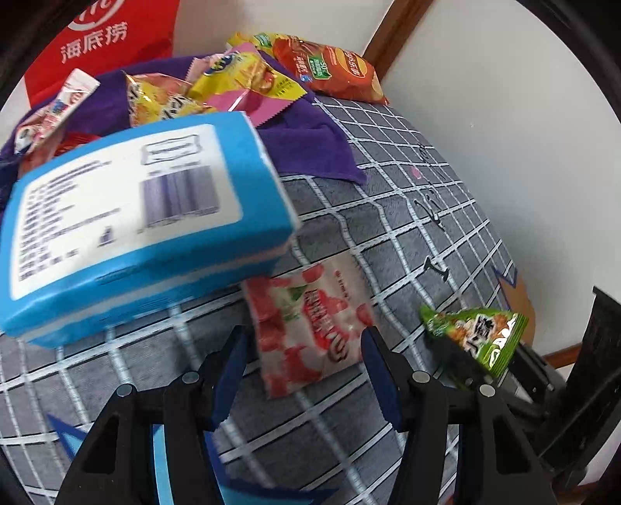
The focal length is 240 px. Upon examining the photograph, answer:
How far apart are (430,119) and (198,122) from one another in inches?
21.37

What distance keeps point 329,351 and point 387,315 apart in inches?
2.27

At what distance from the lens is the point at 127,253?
0.066 metres

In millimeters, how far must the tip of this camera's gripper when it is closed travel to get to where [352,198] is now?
122

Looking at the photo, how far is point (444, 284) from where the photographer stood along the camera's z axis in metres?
0.192

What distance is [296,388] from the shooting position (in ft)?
0.384

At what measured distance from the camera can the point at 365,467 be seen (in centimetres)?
10.7

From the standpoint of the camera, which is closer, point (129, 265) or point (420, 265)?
point (129, 265)

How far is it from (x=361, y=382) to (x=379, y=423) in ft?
0.102

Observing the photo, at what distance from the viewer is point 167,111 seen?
0.405 feet

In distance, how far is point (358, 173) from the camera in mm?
199

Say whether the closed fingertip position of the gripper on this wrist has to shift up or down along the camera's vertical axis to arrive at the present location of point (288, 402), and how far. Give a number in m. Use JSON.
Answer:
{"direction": "down", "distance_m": 0.037}

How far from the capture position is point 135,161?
7.7cm

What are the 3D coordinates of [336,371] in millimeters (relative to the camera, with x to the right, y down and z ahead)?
(17, 59, 128)

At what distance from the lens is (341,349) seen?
12.9 cm

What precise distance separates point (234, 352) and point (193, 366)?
0.036 m

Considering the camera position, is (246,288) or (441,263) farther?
(441,263)

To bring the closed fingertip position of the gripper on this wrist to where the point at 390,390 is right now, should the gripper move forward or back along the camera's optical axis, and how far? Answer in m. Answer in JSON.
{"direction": "back", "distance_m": 0.057}

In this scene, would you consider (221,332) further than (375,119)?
No

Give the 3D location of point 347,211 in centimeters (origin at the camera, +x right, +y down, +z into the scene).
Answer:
(3.3, -4.7, 18.6)

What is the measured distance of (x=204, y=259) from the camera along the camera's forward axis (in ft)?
0.284

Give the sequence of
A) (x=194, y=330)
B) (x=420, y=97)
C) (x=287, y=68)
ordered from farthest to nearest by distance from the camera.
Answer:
(x=420, y=97), (x=287, y=68), (x=194, y=330)

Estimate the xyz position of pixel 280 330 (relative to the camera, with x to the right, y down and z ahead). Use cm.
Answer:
(-1.3, 3.1, 12.0)

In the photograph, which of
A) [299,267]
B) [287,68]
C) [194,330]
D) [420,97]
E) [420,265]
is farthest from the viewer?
[420,97]

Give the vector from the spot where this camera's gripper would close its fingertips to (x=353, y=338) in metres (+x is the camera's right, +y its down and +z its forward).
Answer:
(0.028, 0.005, 0.003)

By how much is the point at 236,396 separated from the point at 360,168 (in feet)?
0.716

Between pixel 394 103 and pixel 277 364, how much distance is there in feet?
2.087
